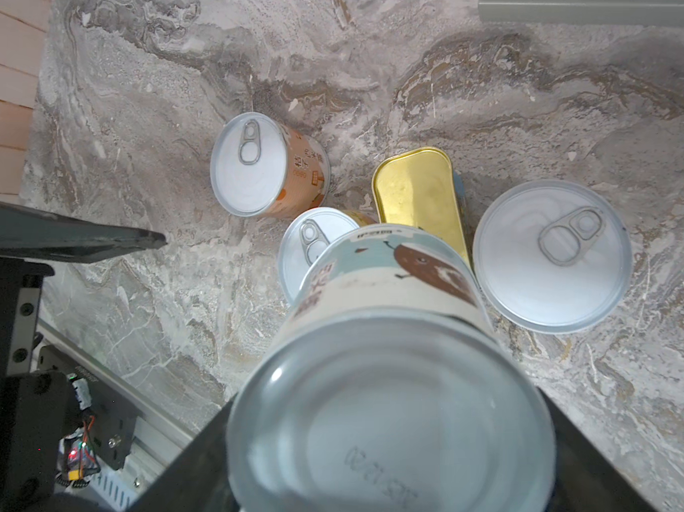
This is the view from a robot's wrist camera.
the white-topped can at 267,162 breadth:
9.3 cm
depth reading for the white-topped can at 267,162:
25.0 cm
